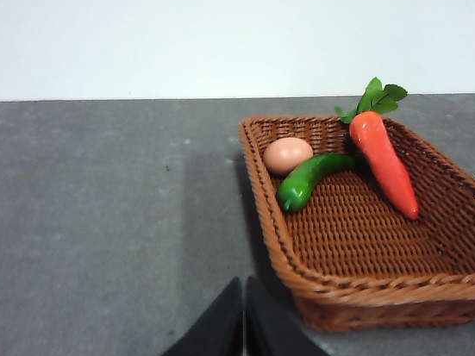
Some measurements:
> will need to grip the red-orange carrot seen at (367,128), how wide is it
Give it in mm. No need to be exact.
approximately 29 millimeters
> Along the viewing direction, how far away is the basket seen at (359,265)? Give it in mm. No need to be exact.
approximately 314 millimeters
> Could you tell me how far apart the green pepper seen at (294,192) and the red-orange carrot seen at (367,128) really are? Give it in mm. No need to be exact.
approximately 133 millimeters
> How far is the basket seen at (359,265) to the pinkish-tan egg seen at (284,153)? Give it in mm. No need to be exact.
approximately 159 millimeters
